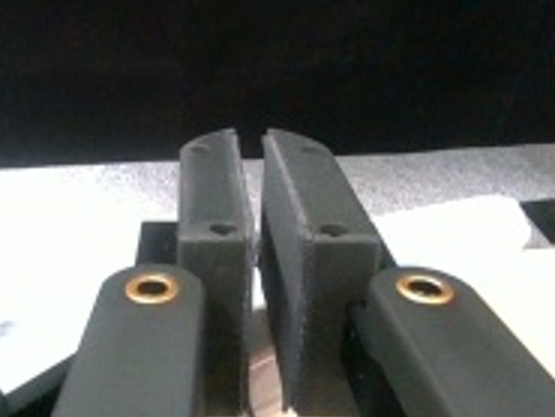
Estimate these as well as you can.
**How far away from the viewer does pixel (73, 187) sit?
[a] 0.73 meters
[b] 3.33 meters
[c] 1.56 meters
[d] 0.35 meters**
c

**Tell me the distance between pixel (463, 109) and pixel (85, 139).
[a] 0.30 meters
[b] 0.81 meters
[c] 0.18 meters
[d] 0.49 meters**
b

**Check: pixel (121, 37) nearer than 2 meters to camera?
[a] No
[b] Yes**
b

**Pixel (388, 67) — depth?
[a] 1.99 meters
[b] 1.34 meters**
b

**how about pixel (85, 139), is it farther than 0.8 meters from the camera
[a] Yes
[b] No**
a

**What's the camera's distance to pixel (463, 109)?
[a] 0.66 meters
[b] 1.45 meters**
b

